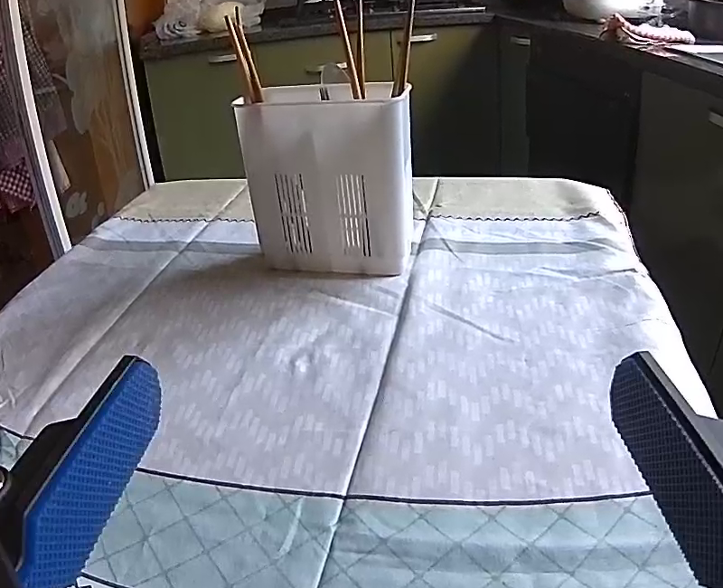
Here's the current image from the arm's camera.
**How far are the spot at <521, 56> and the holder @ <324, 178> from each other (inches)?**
58.4

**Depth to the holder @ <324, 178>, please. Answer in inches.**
17.5

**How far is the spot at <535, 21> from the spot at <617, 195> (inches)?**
25.9

